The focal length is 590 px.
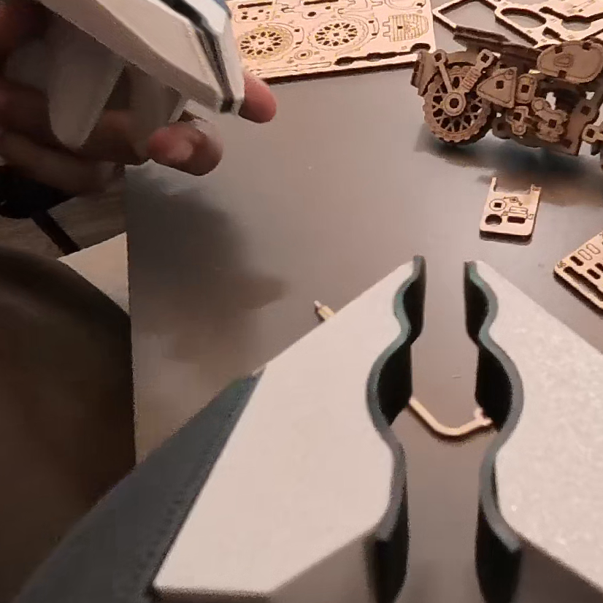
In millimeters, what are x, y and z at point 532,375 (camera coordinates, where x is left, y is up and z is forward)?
(-37, -12, 89)

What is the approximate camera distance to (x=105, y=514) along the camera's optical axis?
80mm

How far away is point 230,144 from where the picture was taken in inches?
12.31

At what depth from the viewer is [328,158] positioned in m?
0.288

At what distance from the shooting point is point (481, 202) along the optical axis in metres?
0.245

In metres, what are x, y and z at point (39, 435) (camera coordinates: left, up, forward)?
(0.084, -0.046, 0.227)

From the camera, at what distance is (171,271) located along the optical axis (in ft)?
0.878

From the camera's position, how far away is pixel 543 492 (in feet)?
0.227

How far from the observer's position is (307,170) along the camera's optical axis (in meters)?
0.287

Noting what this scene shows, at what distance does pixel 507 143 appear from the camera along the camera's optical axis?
263 mm

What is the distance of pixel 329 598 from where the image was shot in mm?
68
